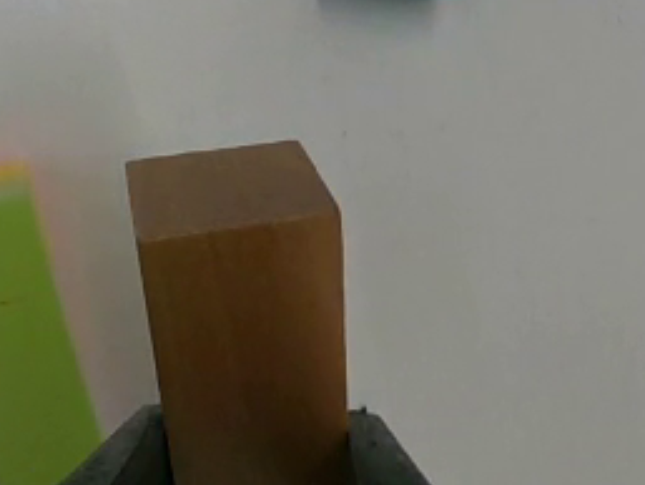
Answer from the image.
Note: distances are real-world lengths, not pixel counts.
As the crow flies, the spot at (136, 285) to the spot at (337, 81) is 0.081 m.
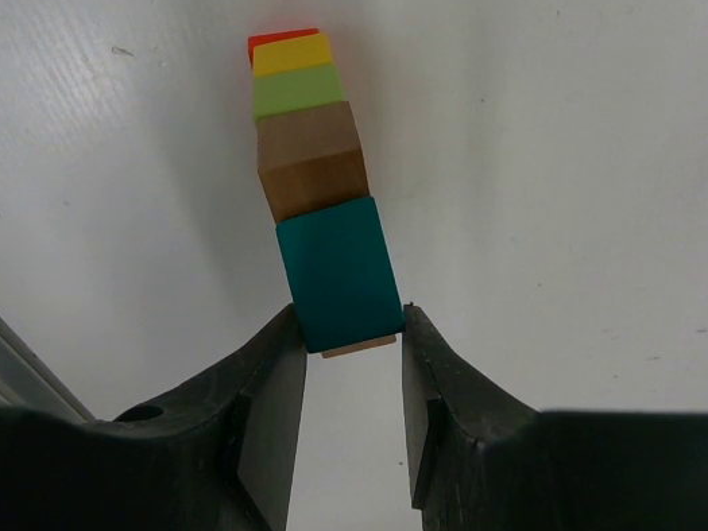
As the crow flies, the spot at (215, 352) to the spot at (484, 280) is 0.155 m.
